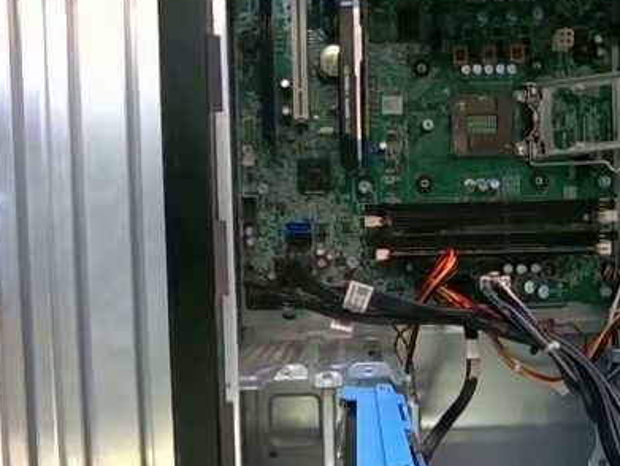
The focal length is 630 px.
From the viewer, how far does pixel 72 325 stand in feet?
1.435

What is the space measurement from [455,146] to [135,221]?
220mm

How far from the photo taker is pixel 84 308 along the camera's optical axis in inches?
17.21

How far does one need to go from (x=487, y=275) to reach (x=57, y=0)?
0.341 metres

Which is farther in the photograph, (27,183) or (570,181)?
(27,183)

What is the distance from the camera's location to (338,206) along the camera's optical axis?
413mm

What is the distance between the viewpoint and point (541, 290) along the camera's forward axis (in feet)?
1.300

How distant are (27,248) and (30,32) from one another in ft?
0.480

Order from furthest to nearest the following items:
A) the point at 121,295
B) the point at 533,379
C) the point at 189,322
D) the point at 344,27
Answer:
the point at 121,295
the point at 533,379
the point at 344,27
the point at 189,322

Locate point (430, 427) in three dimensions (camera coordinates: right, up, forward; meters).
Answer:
(0.083, -0.133, 0.420)

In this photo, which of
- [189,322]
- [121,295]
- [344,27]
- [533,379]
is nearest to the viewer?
[189,322]

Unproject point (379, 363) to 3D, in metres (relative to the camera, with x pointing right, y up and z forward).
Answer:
(0.033, -0.061, 0.290)

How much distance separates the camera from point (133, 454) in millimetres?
432

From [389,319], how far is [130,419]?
20.5cm

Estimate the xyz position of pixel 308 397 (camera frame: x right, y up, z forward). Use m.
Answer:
(-0.001, -0.112, 0.424)

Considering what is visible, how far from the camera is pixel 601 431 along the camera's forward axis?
1.022 ft

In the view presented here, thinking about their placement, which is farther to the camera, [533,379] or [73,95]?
[73,95]

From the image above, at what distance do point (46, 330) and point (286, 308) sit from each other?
0.550ft

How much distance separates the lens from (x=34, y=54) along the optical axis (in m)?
0.443

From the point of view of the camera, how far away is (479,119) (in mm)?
409

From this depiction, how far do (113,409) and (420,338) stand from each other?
0.714ft

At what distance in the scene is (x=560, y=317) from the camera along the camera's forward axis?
407 millimetres

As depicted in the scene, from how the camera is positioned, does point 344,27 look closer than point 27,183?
Yes
